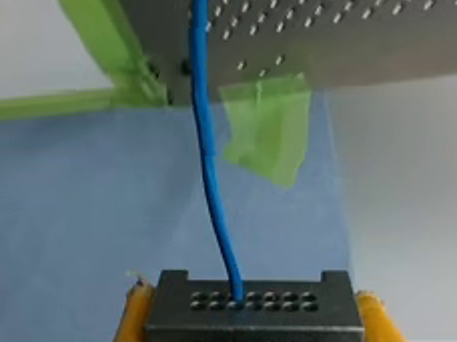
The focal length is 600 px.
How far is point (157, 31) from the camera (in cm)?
44.2
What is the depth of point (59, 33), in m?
0.46
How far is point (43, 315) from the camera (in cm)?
75.0
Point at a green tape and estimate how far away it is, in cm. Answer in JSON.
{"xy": [267, 105], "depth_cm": 49.0}
